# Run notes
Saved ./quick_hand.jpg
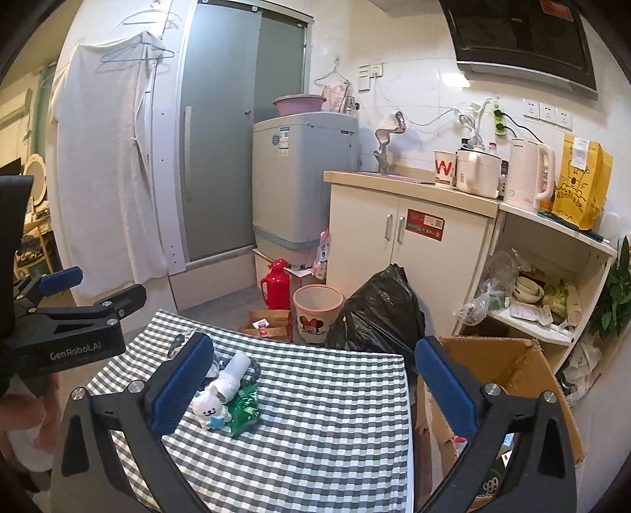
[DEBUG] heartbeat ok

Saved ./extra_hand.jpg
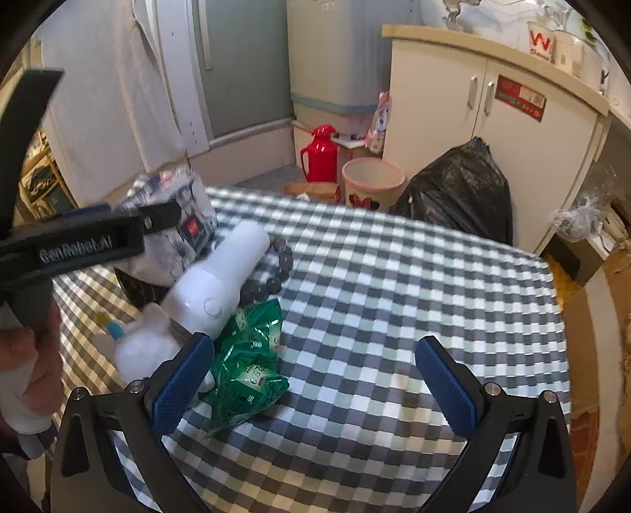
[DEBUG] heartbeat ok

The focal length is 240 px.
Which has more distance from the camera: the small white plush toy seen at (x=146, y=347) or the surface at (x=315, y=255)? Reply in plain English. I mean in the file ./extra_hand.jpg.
It's the surface at (x=315, y=255).
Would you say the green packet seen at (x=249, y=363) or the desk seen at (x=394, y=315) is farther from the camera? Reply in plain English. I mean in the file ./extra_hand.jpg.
It would be the desk.
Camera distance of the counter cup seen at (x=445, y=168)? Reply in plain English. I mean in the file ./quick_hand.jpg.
The counter cup seen at (x=445, y=168) sits about 69.8 cm away.
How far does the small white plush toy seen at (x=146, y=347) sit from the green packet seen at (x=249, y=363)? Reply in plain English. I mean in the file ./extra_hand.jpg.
It's about 5.6 cm.
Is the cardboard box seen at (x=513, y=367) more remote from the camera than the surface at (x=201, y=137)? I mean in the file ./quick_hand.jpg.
no
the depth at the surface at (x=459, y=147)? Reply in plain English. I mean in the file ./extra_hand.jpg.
The depth is 52.7 cm.
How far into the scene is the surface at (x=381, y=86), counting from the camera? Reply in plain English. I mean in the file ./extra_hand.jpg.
About 73.5 cm from the camera.
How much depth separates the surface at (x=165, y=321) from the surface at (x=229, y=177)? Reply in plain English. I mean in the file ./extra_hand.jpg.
About 109.6 cm.
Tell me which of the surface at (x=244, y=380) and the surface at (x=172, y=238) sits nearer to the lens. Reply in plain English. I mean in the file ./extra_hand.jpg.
The surface at (x=244, y=380) is the nearer one.
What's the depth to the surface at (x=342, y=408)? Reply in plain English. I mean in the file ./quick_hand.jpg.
33.6 cm from the camera.
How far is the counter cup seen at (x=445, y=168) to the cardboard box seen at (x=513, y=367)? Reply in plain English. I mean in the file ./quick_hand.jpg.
The distance is about 64.8 cm.
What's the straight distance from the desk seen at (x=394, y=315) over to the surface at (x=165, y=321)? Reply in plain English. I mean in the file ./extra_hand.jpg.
Roughly 14.9 cm.
